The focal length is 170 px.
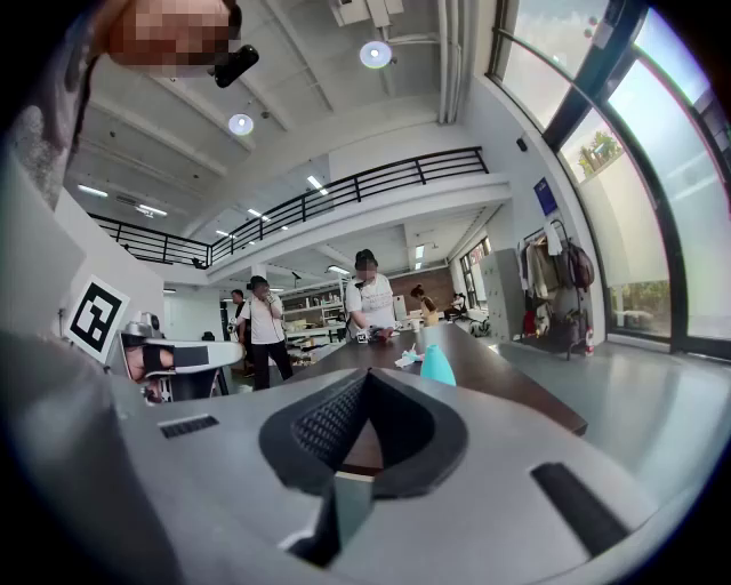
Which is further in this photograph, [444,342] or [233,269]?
[233,269]

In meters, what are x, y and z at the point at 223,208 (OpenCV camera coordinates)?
(-3.835, -2.066, 3.506)

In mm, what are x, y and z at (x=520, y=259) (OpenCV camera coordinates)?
(2061, -366, 1886)

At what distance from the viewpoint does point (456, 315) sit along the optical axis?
4.80 meters

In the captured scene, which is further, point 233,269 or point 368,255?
point 233,269

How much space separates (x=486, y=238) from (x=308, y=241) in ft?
12.46

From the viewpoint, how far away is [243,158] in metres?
3.08

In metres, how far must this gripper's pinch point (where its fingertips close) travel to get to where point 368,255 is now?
1.42

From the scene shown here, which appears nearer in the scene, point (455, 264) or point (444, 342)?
point (444, 342)

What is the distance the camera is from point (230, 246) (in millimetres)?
3741

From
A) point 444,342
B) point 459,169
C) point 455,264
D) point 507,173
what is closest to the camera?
point 444,342

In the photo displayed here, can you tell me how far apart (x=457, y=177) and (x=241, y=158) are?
190.94 inches

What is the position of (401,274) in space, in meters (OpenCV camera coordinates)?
(1.118, -0.413, 5.811)

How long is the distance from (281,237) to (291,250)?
0.35 metres

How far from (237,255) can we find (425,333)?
13.691 feet

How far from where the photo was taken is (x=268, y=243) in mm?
3122

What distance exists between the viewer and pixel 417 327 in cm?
118.9

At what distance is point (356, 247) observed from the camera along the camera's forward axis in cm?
394.1

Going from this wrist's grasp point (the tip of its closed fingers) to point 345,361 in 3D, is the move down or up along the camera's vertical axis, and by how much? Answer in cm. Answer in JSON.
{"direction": "down", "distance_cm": 29.8}

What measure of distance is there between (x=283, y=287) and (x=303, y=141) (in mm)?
3713

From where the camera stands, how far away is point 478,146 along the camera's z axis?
90.45 inches

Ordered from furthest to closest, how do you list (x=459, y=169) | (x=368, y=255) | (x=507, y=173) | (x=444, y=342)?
1. (x=459, y=169)
2. (x=507, y=173)
3. (x=368, y=255)
4. (x=444, y=342)

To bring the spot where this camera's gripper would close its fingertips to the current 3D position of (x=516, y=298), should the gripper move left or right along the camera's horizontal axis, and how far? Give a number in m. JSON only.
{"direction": "right", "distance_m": 2.364}

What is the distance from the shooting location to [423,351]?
2.389 feet

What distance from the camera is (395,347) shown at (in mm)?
867

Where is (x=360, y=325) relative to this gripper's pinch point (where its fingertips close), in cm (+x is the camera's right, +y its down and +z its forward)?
(-6.0, 25.2, 124.5)

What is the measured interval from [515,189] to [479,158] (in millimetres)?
1027
